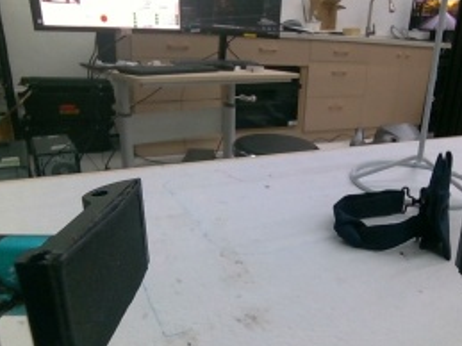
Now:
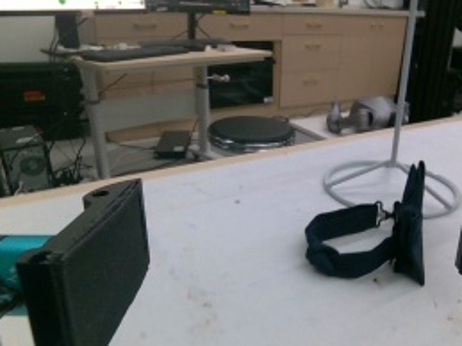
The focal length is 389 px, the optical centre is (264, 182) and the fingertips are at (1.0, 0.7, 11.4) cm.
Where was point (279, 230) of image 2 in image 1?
[307, 210]
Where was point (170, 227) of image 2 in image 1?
[202, 202]
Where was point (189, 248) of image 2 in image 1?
[222, 219]
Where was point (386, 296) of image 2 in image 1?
[412, 266]
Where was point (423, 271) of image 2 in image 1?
[450, 247]
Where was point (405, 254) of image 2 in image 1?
[433, 229]
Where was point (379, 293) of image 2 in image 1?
[405, 263]
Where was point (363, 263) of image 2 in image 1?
[389, 236]
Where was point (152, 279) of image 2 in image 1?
[186, 240]
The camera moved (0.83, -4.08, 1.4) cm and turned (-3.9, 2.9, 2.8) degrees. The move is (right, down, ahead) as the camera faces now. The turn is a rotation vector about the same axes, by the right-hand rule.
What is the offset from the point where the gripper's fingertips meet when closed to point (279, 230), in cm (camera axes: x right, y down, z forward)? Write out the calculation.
Match in image 1: (307, 210)
Lens distortion: small
With the camera's turn undone = (307, 210) rotated by (3.9, -2.9, -2.8) degrees = (288, 182)
Shift in y = 182 − 230 = -48 px
Pixels from centre = 182 − 182 = 0 px
Depth = (focal length × move down − pixels from centre × move ahead) / shift = (389 × (-4.08) − 0 × 1.4) / (-48) = (-1587.12 − 0) / (-48) = -1587.12 / (-48) = 33.1 cm
Right of the camera = (x − centre x) × depth / focal length = (279 − 264) × 33.1 / 389 = 1.3 cm
Down from the camera = (y − centre y) × depth / focal length = (230 − 182) × 33.1 / 389 = 4.1 cm
From the fingertips = (right, down, depth) − fingertips = (1.3, 4.1, 33.1) − (1.0, 0.7, 11.4) = (0.3, 3.4, 21.7) cm
Between the fingers? no
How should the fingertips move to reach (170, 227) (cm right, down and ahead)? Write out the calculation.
Match in image 1: (202, 202)
Lens distortion: small
With the camera's turn undone = (202, 202) rotated by (3.9, -2.9, -2.8) degrees = (182, 179)
Shift in y = 179 − 227 = -48 px
Pixels from centre = 179 − 182 = -3 px
Depth = (focal length × move down − pixels from centre × move ahead) / shift = (389 × (-4.08) − (-3) × 1.4) / (-48) = (-1587.12 − (-4.2)) / (-48) = -1582.92 / (-48) = 33.0 cm
Right of the camera = (x − centre x) × depth / focal length = (170 − 264) × 33.0 / 389 = -8.0 cm
Down from the camera = (y − centre y) × depth / focal length = (227 − 182) × 33.0 / 389 = 3.8 cm
From the fingertips = (right, down, depth) − fingertips = (-8.0, 3.8, 33.0) − (1.0, 0.7, 11.4) = (-9.0, 3.1, 21.6) cm
Between the fingers? no
